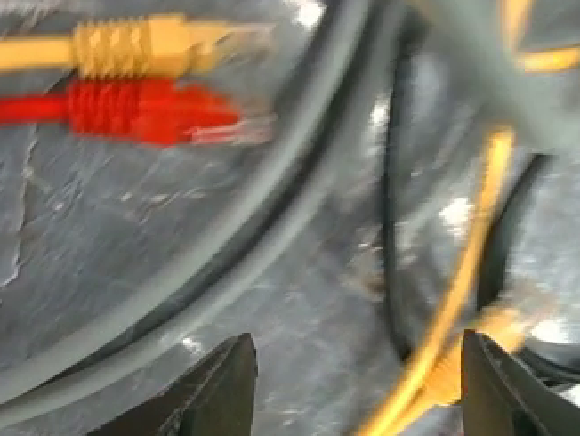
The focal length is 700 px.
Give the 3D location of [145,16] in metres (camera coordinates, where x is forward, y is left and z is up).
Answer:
(0.165, 0.032, 0.045)

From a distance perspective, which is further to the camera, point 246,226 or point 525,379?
point 246,226

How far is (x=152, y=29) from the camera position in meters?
0.16

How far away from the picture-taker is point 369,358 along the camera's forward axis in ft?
0.67

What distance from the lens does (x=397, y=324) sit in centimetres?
20.0

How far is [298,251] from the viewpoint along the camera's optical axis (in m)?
0.19

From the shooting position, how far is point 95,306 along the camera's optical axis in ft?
0.58

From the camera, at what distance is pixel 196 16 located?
0.551 ft

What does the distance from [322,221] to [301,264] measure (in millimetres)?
13

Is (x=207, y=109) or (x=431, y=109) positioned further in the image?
(x=431, y=109)

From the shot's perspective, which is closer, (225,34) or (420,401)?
(225,34)

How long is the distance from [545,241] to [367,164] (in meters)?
0.07

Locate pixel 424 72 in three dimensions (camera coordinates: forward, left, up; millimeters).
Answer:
(186, -36, 39)

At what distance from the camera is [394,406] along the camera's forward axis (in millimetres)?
188

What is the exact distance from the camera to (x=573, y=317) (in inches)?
8.75

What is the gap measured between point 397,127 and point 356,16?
0.03 meters

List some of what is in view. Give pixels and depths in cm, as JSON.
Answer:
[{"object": "loose red plug", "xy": [150, 111], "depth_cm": 15.8}]

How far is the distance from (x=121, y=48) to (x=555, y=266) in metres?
0.14
